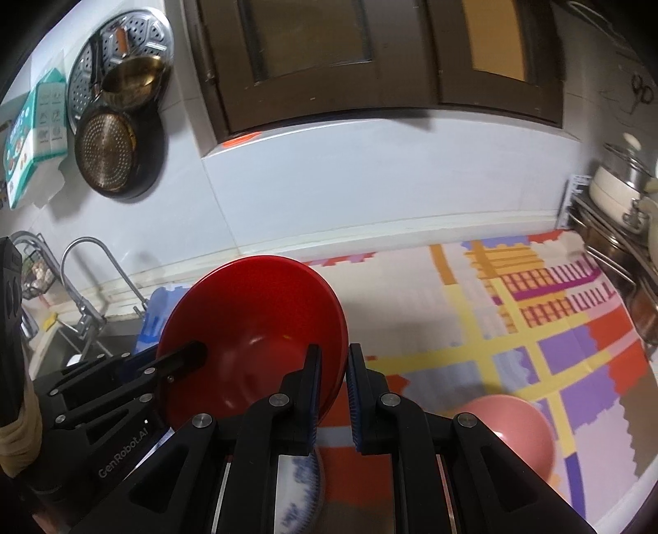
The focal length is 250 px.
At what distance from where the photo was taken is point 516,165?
1.095ft

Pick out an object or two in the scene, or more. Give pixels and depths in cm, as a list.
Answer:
- blue-and-white plate [296,485]: 18.5 cm
- colourful mat [534,329]: 27.7 cm
- red bowl [255,325]: 16.0 cm
- pink bowl [514,427]: 17.1 cm

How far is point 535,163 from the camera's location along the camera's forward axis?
32.4 cm

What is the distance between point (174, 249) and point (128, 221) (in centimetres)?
12.3

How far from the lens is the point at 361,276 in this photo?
40.7cm

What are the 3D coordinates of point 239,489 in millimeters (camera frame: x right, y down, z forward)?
(-21, 47, 40)

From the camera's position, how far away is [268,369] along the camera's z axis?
15.1cm

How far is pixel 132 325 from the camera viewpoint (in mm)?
440

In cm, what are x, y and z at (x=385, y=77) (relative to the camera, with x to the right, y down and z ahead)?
(6.7, -26.2, 23.9)

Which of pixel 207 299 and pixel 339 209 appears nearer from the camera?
pixel 207 299

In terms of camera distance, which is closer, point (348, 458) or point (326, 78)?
point (348, 458)

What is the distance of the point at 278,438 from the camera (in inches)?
2.48

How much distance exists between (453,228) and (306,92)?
1.088 ft

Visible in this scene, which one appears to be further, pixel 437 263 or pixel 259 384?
pixel 437 263

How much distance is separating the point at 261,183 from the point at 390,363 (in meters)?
0.318

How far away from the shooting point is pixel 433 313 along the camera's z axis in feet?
1.108

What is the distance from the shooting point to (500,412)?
0.589ft

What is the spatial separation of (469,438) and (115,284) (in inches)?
28.69
